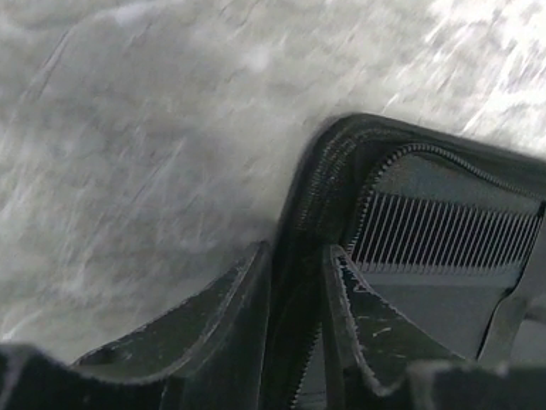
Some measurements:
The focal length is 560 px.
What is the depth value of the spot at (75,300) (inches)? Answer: 5.3in
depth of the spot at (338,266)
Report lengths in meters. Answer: 0.123m
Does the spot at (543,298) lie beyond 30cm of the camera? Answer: no
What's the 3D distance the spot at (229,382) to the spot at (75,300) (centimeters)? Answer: 6.7cm
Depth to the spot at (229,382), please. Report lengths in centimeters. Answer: 8.2cm
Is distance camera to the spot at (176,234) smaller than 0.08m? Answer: no
